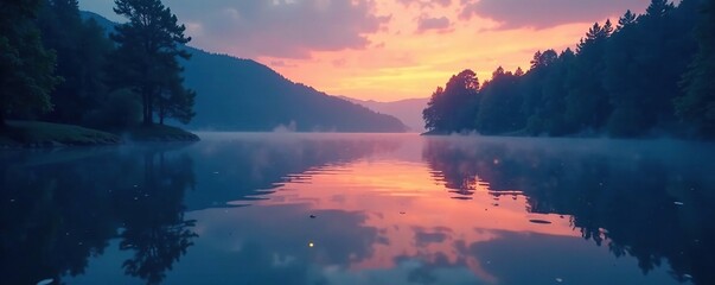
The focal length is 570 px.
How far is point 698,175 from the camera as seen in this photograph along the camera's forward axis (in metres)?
25.1

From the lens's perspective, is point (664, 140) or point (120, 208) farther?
point (664, 140)

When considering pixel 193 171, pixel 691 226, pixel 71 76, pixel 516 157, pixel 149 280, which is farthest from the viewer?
pixel 71 76

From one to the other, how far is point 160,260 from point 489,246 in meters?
5.74

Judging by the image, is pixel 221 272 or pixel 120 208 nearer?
pixel 221 272

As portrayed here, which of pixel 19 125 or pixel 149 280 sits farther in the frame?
pixel 19 125

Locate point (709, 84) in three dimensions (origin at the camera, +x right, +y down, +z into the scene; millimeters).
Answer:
(35025, -5720, 56875)

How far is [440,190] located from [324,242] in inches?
378

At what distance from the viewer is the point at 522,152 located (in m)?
51.3

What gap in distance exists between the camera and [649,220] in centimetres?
1331

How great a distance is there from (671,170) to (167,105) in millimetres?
61700

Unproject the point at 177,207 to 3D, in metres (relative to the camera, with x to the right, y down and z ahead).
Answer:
(-4.66, 1.67, 14.79)

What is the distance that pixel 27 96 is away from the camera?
42.5m

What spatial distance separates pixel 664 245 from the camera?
10648 mm

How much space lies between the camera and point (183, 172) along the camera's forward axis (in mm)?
25375

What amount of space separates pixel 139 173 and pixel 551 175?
717 inches

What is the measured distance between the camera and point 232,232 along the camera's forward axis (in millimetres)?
11539

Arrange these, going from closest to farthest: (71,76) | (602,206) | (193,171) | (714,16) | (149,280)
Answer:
1. (149,280)
2. (602,206)
3. (193,171)
4. (714,16)
5. (71,76)

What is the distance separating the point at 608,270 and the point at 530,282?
1648mm

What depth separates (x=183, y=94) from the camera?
74.9 meters

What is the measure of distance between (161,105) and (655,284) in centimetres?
7283

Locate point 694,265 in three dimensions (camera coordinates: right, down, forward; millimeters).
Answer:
(5360, 1953, 9102)

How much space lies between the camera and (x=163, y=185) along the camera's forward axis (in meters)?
19.7
